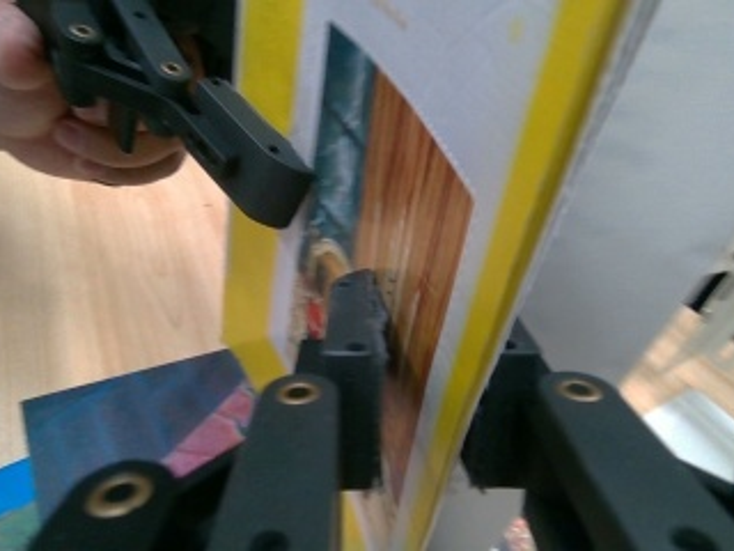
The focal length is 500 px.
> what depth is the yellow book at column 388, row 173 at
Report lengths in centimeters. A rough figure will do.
11
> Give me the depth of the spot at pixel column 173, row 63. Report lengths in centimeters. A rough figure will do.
14
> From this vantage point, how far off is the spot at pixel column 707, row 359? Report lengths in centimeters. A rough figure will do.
43
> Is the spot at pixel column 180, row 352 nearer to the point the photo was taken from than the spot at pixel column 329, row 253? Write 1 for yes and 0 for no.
0
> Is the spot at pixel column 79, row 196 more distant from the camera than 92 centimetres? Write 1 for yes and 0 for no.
0
